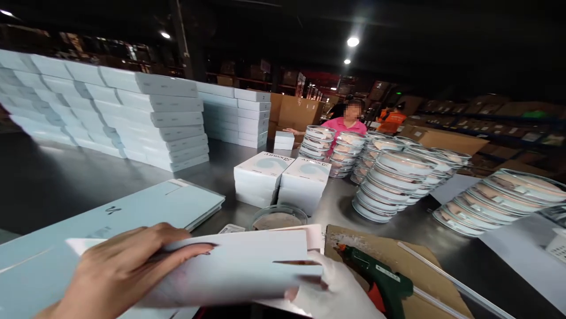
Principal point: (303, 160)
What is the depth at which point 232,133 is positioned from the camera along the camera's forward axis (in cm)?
101.6

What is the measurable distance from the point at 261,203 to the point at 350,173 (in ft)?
1.762

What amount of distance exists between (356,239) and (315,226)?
0.362 metres

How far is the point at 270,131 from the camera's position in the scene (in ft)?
7.582

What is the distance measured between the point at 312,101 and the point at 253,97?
48.83 inches

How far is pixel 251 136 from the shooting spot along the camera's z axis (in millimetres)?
997

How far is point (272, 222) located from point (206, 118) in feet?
3.407

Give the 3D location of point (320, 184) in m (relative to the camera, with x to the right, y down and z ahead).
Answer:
(0.050, 0.092, 0.411)

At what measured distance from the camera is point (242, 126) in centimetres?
95.4

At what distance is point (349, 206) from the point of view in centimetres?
61.0

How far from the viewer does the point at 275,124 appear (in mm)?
2303

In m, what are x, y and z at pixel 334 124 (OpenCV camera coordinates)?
(0.291, -0.465, 1.357)

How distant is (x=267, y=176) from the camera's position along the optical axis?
0.405 m

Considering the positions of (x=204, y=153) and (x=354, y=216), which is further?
(x=204, y=153)

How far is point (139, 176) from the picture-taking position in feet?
2.285

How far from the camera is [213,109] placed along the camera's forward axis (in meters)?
0.911

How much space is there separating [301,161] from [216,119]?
32.74 inches

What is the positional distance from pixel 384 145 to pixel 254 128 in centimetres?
78.3

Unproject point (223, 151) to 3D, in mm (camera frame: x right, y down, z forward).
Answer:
(-682, -106, 1190)
